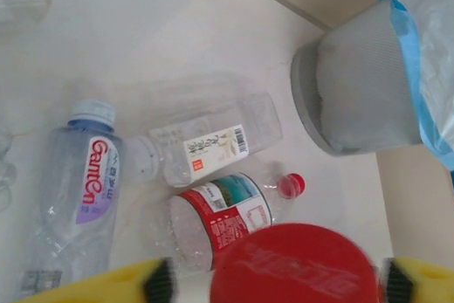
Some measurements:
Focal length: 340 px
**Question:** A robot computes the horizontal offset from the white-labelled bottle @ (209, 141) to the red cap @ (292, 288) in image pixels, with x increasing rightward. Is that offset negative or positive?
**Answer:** positive

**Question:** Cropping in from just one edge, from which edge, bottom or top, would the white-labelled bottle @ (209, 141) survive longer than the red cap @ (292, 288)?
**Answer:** bottom

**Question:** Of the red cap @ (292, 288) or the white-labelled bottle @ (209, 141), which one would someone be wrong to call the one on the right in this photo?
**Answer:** the white-labelled bottle

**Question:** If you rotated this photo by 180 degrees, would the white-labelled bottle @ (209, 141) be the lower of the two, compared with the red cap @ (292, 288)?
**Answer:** yes

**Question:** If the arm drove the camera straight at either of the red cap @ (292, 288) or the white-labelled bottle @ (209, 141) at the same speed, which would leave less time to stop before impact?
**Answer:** the red cap

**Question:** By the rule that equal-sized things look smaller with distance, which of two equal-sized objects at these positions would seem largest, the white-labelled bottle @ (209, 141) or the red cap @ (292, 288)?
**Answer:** the red cap

